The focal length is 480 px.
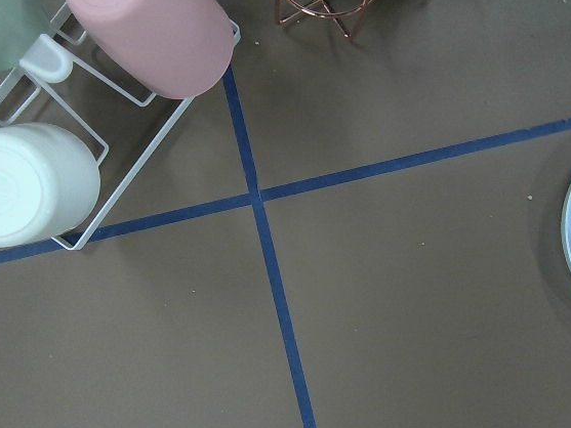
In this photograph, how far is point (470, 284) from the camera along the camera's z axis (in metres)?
0.410

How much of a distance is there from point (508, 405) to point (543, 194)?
0.183 m

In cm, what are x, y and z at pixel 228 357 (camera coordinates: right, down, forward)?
(-4.9, 12.3, 40.2)

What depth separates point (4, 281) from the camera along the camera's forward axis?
40.0 centimetres

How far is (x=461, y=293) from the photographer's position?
1.343 feet

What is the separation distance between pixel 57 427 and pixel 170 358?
0.112 meters

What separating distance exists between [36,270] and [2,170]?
0.581ft

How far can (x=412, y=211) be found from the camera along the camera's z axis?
1.352 feet

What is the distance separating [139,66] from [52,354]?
26.4 centimetres

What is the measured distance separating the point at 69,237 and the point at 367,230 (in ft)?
0.841

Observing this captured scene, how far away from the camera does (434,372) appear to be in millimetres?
405

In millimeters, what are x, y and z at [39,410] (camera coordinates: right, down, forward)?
(-209, 167, 396)

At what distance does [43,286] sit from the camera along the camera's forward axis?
1.316 ft

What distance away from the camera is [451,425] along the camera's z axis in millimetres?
404

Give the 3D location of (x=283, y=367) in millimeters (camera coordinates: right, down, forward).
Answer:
(-2, 130, 403)

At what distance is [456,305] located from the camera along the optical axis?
1.341 ft

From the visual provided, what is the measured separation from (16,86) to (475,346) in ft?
1.490

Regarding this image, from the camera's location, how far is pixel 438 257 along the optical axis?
410 mm
